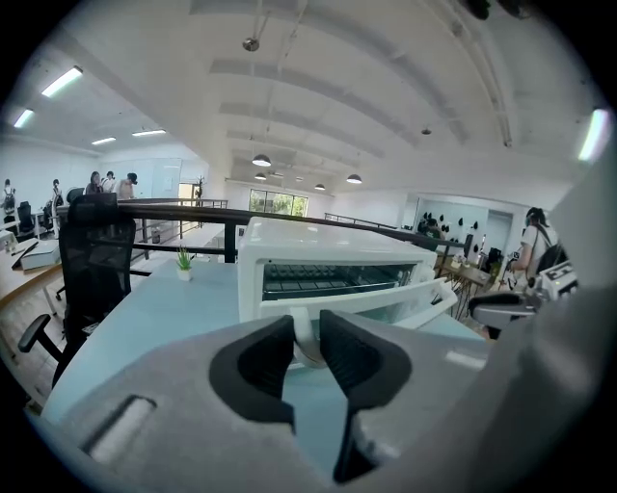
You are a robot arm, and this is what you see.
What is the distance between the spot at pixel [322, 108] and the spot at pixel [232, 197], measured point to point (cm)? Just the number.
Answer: 428.4
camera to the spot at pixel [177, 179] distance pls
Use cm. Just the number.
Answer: 324.5
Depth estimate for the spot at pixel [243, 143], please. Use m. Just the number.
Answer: 4.037
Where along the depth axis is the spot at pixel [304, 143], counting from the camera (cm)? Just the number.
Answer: 422.1
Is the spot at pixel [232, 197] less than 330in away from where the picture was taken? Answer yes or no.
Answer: Yes
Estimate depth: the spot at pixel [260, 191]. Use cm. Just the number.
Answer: 536.3
